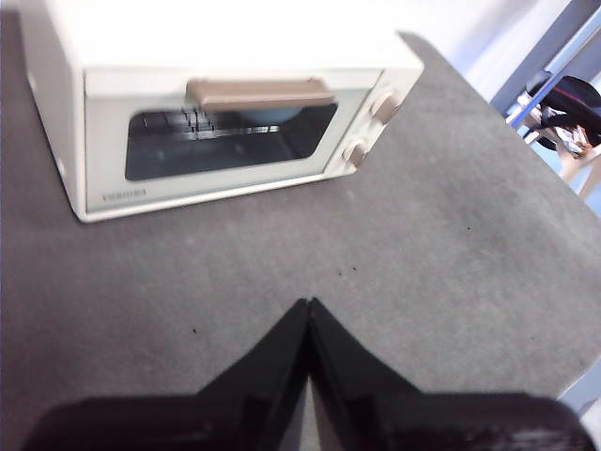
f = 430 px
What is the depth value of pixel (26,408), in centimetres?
Looks like 32.9 centimetres.

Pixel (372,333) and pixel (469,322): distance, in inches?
My estimate is 5.9 inches.

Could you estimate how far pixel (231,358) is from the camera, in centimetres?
41.1 centimetres, roughly.

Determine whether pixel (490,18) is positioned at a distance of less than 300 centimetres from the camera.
yes

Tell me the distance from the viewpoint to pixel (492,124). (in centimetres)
92.0 centimetres, roughly.

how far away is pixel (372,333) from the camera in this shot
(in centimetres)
Around 48.9 centimetres.

